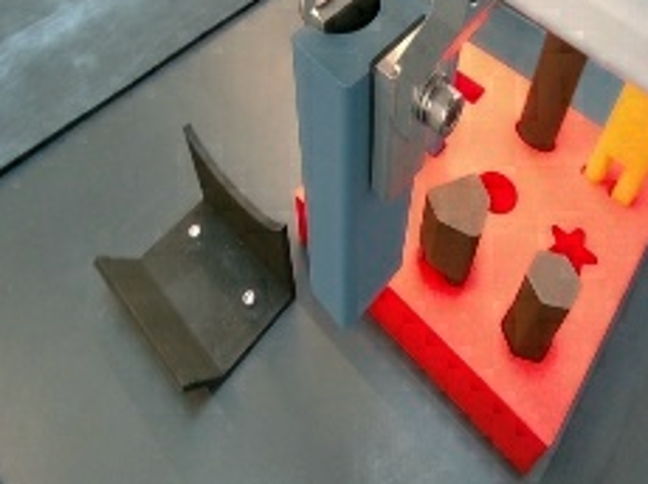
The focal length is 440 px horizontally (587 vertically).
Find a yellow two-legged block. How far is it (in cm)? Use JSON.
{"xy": [640, 128], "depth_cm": 31.9}
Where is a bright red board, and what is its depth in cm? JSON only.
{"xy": [455, 336], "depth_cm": 30.2}
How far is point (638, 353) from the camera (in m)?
0.322
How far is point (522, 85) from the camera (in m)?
0.423
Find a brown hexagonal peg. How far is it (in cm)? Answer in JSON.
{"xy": [455, 215], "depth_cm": 28.6}
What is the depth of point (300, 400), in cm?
33.2
